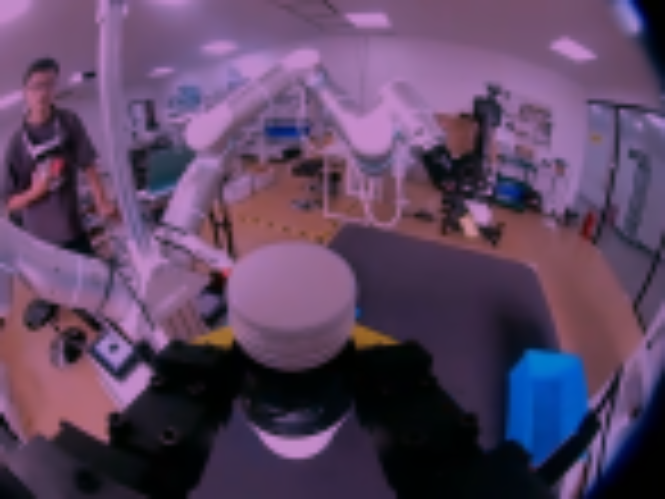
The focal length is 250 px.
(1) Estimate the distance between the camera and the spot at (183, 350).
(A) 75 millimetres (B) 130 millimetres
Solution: A
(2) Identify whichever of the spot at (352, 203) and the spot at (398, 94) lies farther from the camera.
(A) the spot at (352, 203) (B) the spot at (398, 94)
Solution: A
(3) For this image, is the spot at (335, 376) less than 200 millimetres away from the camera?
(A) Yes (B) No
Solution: A
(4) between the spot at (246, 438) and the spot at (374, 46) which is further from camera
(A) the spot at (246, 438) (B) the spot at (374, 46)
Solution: B
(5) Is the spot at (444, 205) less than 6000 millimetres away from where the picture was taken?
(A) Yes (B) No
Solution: A
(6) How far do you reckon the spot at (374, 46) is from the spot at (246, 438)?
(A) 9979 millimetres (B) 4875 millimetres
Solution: B
